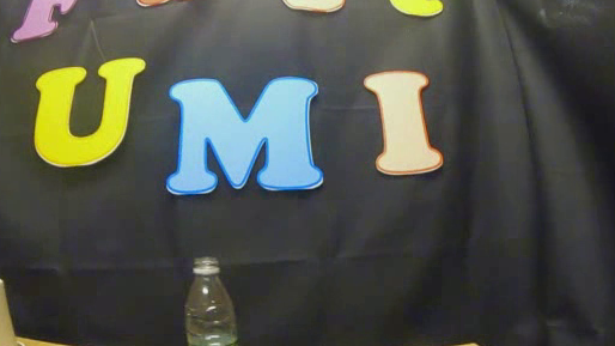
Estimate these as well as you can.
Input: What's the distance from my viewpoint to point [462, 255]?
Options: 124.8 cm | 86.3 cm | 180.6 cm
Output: 86.3 cm
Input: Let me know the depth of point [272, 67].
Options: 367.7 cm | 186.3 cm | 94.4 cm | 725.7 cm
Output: 94.4 cm
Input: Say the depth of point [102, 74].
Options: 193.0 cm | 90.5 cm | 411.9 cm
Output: 90.5 cm
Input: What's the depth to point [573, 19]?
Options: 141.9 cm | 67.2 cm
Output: 67.2 cm
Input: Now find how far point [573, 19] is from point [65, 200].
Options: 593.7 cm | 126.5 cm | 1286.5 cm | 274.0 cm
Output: 126.5 cm
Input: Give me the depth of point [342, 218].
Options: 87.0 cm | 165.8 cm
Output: 87.0 cm
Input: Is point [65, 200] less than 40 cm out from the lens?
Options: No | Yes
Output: No
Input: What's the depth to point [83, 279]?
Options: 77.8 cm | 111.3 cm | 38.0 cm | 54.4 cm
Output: 77.8 cm
